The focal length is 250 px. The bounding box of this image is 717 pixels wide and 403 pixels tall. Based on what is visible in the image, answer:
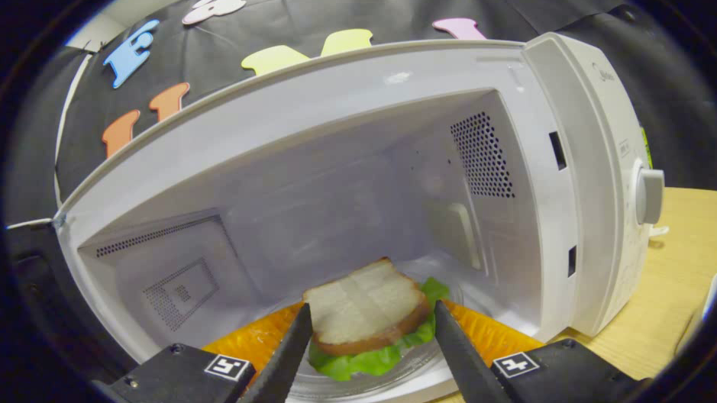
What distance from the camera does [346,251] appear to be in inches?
14.20

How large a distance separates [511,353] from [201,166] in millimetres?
156

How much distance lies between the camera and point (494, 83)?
95mm

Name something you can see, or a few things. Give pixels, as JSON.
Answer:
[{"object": "glass turntable", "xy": [360, 384]}, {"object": "control knob", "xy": [650, 195]}]

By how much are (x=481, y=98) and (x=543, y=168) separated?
55mm

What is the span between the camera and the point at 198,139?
0.080 m

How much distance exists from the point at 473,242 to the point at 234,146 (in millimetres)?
203

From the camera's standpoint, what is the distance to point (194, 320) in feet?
0.594

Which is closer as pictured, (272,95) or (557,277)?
(272,95)

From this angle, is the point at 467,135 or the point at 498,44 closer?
the point at 498,44

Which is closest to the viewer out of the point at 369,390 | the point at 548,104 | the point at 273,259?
the point at 548,104

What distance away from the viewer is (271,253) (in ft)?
1.130

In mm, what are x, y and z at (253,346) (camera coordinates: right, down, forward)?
(-51, 78, 90)

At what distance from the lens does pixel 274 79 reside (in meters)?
0.081

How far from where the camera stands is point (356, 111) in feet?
0.290

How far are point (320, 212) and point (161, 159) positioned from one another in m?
0.274

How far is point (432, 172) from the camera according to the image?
23.2 cm

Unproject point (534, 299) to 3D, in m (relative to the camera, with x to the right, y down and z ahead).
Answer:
(0.122, 0.076, 0.124)
